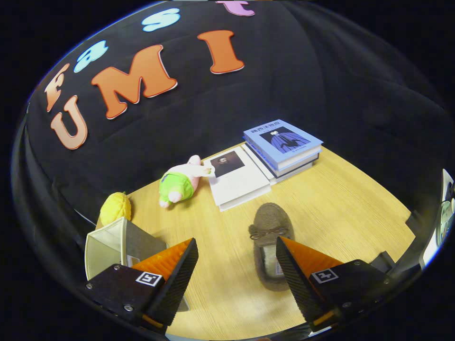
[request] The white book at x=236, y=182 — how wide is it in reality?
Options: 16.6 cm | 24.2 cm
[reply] 16.6 cm
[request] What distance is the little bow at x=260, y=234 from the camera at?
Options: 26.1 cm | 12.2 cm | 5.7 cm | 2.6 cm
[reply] 26.1 cm
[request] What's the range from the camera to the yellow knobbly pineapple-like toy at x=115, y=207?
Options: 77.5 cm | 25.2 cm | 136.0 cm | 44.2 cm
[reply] 44.2 cm
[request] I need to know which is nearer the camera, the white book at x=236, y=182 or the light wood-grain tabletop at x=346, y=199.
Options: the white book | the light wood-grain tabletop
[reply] the light wood-grain tabletop
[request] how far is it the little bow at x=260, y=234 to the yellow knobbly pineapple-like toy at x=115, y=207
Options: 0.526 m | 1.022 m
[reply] 0.526 m
